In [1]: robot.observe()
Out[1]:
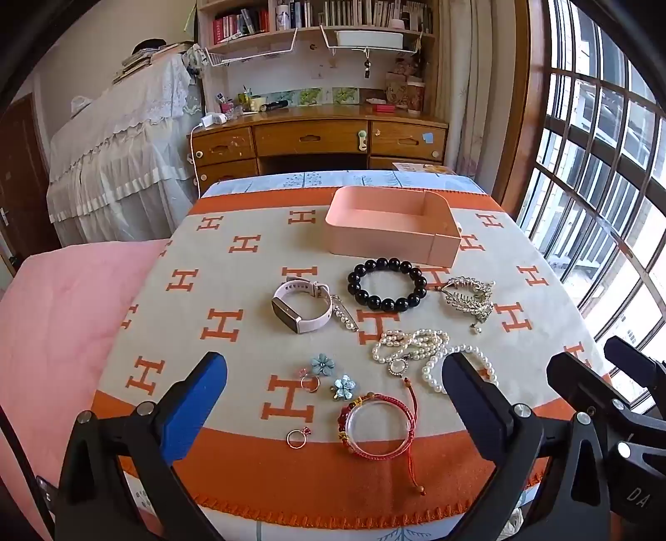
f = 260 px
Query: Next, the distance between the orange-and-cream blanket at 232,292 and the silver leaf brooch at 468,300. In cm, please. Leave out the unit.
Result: 29.2
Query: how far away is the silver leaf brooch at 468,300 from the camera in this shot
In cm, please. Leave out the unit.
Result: 27.9
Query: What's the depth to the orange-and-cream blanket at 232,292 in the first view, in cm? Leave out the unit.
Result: 30.7
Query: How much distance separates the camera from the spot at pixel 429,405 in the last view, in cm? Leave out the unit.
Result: 20.0
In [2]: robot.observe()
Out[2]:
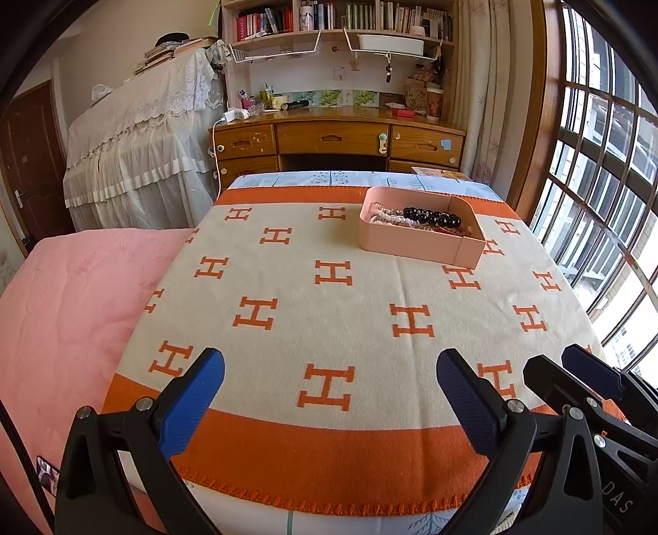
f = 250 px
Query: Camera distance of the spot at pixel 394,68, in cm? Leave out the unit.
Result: 106.1
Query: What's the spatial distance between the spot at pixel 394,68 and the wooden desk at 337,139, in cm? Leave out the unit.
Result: 72.3
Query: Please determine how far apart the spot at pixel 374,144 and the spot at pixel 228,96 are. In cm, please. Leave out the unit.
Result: 87.6
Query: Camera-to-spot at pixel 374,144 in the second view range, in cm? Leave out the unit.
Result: 97.1
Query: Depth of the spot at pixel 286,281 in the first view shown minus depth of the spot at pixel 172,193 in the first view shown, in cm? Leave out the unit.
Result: -75.9
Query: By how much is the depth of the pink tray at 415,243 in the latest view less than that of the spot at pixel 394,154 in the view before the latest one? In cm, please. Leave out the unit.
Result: 66.9
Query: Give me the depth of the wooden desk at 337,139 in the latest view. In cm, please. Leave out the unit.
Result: 98.1
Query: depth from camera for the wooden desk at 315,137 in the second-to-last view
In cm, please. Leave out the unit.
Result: 96.5
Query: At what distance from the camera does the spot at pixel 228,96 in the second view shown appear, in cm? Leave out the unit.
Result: 105.8
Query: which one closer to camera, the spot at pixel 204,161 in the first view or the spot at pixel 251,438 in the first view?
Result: spot at pixel 251,438 in the first view
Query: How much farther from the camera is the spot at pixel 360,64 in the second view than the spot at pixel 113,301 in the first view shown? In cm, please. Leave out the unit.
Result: 61.2
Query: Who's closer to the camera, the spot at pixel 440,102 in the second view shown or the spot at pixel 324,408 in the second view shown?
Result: spot at pixel 324,408 in the second view shown
